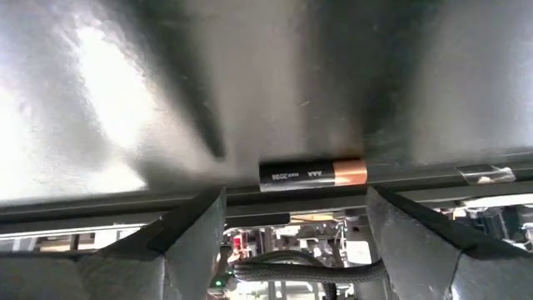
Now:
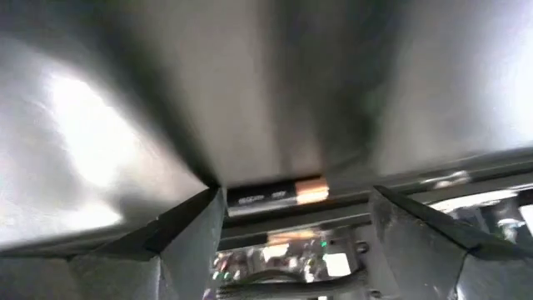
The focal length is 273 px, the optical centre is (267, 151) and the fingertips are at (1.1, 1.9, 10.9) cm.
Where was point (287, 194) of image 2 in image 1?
[324, 174]
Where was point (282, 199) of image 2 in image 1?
[318, 179]
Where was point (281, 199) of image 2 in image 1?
[316, 179]
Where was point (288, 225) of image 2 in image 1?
[313, 207]
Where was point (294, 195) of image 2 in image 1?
[331, 175]
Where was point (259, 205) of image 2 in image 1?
[292, 183]
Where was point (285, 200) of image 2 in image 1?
[321, 180]
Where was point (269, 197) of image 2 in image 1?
[304, 176]
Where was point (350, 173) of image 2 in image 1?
[389, 159]
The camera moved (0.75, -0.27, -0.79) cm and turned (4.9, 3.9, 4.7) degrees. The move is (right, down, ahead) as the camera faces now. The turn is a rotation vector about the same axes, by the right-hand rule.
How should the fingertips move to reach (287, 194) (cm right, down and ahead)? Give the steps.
Same point in image 1: (324, 174)
Lens distortion: small
Without the rotation = (324, 174) rotated by (-4.9, -3.9, -4.7) degrees = (308, 193)
Shift in x = 308 - 287 = 21 px
Pixels from centre = 308 - 267 = 41 px
Depth = (focal length · move right - pixels from centre · move ahead) / shift = (273 · 0.75 - 41 · (-0.79)) / 21 = (204.75 - (-32.39)) / 21 = 237.14 / 21 = 11.3 cm
Right of the camera = (x - centre x) · depth / focal length = (287 - 267) · 11.3 / 273 = 0.8 cm
Down from the camera = (y - centre y) · depth / focal length = (194 - 151) · 11.3 / 273 = 1.8 cm
Offset = (right, down, depth) - fingertips = (0.8, 1.8, 11.3) - (1.1, 1.9, 10.9) = (-0.3, -0.1, 0.4) cm
Would the fingertips close on that exact spot? yes
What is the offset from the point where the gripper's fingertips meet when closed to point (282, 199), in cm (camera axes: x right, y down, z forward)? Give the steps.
Same point in image 1: (318, 179)
Lens distortion: small
Without the rotation = (318, 179) rotated by (-4.9, -3.9, -4.7) degrees = (303, 199)
Shift in x = 303 - 282 = 21 px
Pixels from centre = 303 - 267 = 36 px
Depth = (focal length · move right - pixels from centre · move ahead) / shift = (273 · 0.75 - 36 · (-0.79)) / 21 = (204.75 - (-28.44)) / 21 = 233.19 / 21 = 11.1 cm
Right of the camera = (x - centre x) · depth / focal length = (282 - 267) · 11.1 / 273 = 0.6 cm
Down from the camera = (y - centre y) · depth / focal length = (199 - 151) · 11.1 / 273 = 2.0 cm
Offset = (right, down, depth) - fingertips = (0.6, 2.0, 11.1) - (1.1, 1.9, 10.9) = (-0.5, 0.1, 0.2) cm
Would the fingertips close on that exact spot? yes
